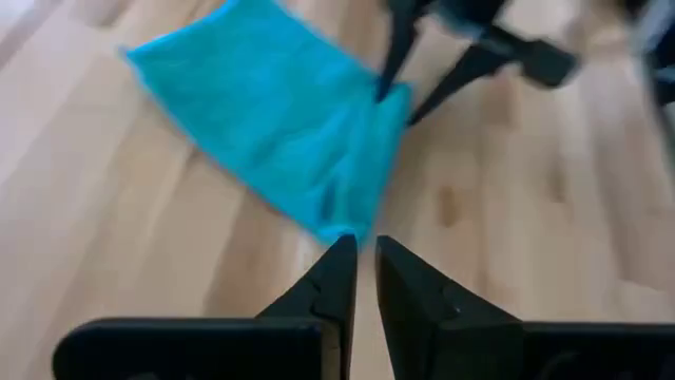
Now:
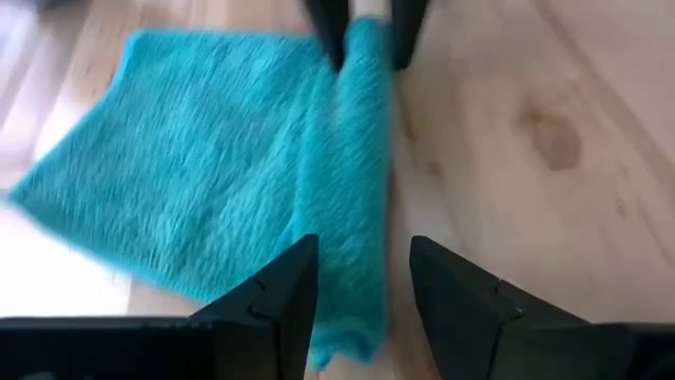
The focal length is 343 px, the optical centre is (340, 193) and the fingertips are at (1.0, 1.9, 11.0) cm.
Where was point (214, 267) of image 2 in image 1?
[277, 176]
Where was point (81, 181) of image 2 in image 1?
[185, 76]
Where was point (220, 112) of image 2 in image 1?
[298, 83]
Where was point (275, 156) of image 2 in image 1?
[326, 131]
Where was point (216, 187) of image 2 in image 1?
[281, 130]
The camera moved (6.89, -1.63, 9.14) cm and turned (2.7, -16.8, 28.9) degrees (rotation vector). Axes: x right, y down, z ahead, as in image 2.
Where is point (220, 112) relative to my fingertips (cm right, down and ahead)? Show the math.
Same point in image 1: (298, 83)
Lens distortion: small
Corrected for the turn = (298, 83) rotated by (-2.7, 16.8, -28.9) degrees = (352, 110)
Shift in x = 352 - 220 = 132 px
Pixels from centre = 352 - 340 = 12 px
Depth = (focal length · move right - pixels from centre · move ahead) / shift = (343 · 6.89 - 12 · 9.14) / 132 = (2363.27 - 109.68) / 132 = 2253.59 / 132 = 17.1 cm
Right of the camera = (x - centre x) · depth / focal length = (220 - 340) · 17.1 / 343 = -6.0 cm
Down from the camera = (y - centre y) · depth / focal length = (112 - 193) · 17.1 / 343 = -4.0 cm
Offset = (right, down, depth) - fingertips = (-6.0, -4.0, 17.1) - (1.0, 1.9, 11.0) = (-7.0, -5.9, 6.1) cm
Between the fingers? no
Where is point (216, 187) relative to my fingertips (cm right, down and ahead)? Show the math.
Same point in image 1: (281, 130)
Lens distortion: small
Corrected for the turn = (281, 130) rotated by (-2.7, 16.8, -28.9) degrees = (360, 158)
Shift in x = 360 - 216 = 144 px
Pixels from centre = 360 - 340 = 20 px
Depth = (focal length · move right - pixels from centre · move ahead) / shift = (343 · 6.89 - 20 · 9.14) / 144 = (2363.27 - 182.8) / 144 = 2180.47 / 144 = 15.1 cm
Right of the camera = (x - centre x) · depth / focal length = (216 - 340) · 15.1 / 343 = -5.5 cm
Down from the camera = (y - centre y) · depth / focal length = (187 - 193) · 15.1 / 343 = -0.3 cm
Offset = (right, down, depth) - fingertips = (-5.5, -0.3, 15.1) - (1.0, 1.9, 11.0) = (-6.5, -2.2, 4.1) cm
Between the fingers? no
